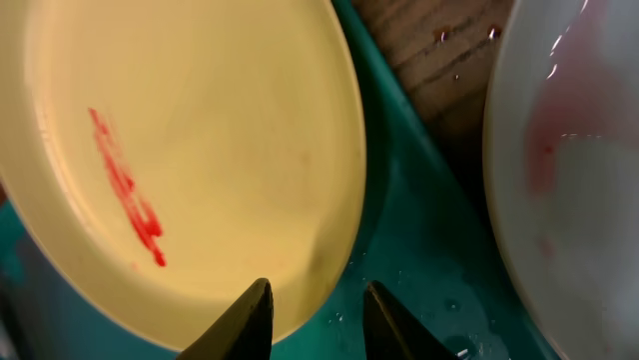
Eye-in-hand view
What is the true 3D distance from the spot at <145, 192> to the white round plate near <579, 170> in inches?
6.9 inches
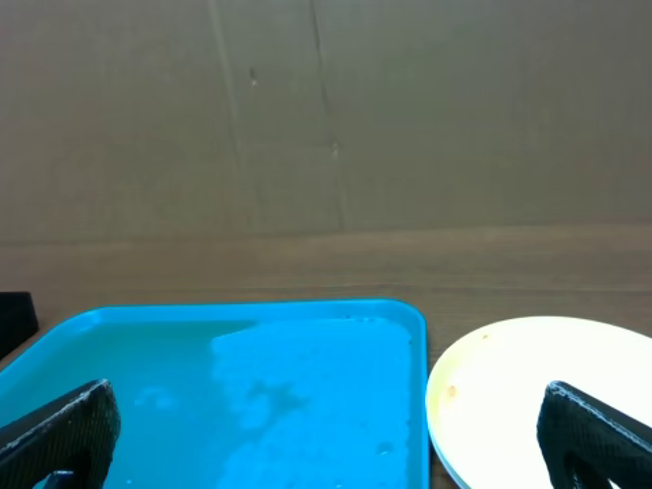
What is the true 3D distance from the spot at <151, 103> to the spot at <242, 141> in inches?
6.1 inches
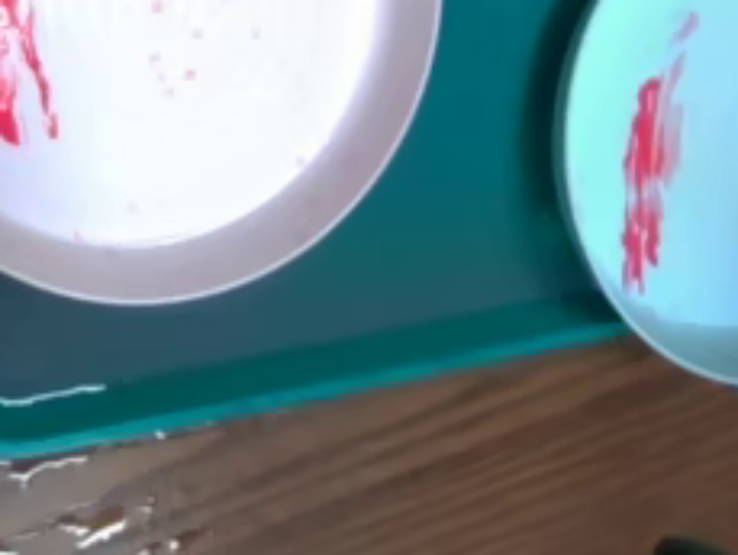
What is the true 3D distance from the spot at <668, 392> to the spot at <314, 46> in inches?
8.6 inches
